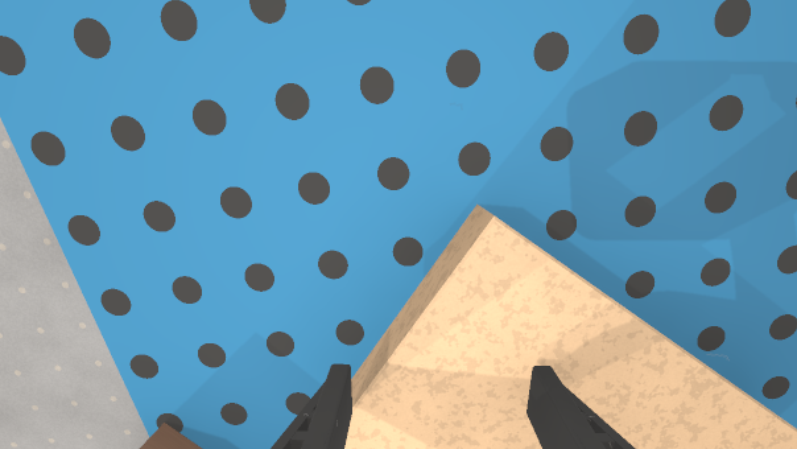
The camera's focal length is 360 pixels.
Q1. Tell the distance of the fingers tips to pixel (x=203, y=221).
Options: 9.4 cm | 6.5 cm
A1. 9.4 cm

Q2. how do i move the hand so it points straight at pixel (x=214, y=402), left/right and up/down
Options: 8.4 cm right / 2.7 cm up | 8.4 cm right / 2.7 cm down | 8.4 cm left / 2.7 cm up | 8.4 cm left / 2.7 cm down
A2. 8.4 cm left / 2.7 cm down

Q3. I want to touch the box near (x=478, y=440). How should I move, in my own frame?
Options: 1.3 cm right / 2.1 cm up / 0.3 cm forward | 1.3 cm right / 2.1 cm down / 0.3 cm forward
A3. 1.3 cm right / 2.1 cm down / 0.3 cm forward

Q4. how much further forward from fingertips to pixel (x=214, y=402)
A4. 3.0 cm

